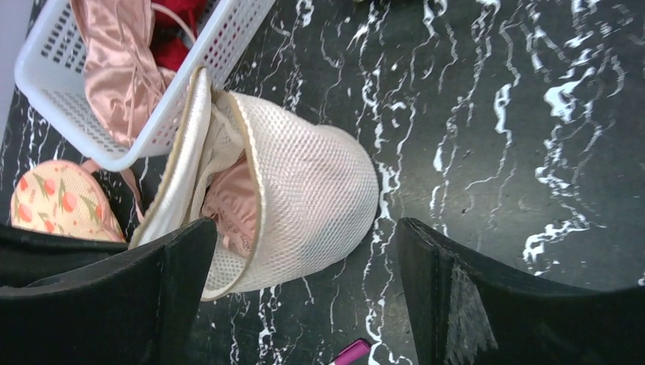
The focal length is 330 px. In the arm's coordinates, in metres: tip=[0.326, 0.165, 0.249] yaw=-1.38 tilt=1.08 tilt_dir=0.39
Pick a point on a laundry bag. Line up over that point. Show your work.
Laundry bag: pixel (303, 163)
Spot straight below the gripper: (384, 233)
Offset right in the picture ≈ -0.039 m
Offset up in the picture ≈ 0.051 m
Picture right, in the arm's axes = (cos(yaw), sin(yaw)) = (cos(-1.38), sin(-1.38)) = (0.190, -0.982)
Picture up, in the arm's axes = (-sin(yaw), cos(yaw)) = (0.982, 0.190)
Move = offset right · picture right + offset up · picture up = -0.039 · (0.190, -0.982) + 0.051 · (0.982, 0.190) = (0.043, 0.048) m
New position = tip + move = (0.326, 0.165) + (0.043, 0.048) = (0.369, 0.213) m
Length of the move = √(0.043² + 0.048²) = 0.064 m
Lined up before the move (within 0.02 m)? 0.064 ≥ 0.02, so no
